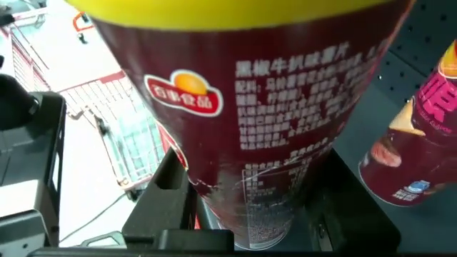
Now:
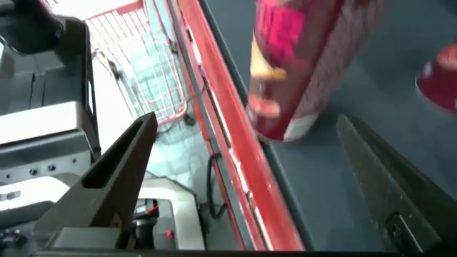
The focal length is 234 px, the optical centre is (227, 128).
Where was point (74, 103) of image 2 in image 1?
[36, 181]
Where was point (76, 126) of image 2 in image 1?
[33, 207]
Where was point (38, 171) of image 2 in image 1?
out of view
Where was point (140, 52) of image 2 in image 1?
[127, 109]
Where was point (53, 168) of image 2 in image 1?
[1, 254]
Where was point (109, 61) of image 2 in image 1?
[97, 118]
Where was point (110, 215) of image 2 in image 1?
on the gripper
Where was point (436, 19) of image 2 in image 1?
[375, 105]
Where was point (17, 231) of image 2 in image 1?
out of view
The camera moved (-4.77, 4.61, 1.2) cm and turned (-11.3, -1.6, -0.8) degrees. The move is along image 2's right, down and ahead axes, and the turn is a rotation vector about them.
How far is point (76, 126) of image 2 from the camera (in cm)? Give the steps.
Match in image 1: (33, 207)
Lens distortion: small
With the camera's turn undone = (33, 207) rotated by (11.3, 1.6, 0.8) degrees = (51, 155)
Parallax in y = 155 - 126 = 29 px
Pixels from centre = 155 - 128 = 27 px
Depth = (focal length × move down - pixels from centre × move ahead) / parallax = (234 × 4.61 - 27 × 1.2) / 29 = (1078.74 - 32.4) / 29 = 1046.34 / 29 = 36.1 cm
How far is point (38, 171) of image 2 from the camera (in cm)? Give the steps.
Match in image 1: out of view, so can't triangulate
Depth by eye ≈ 35.4 cm
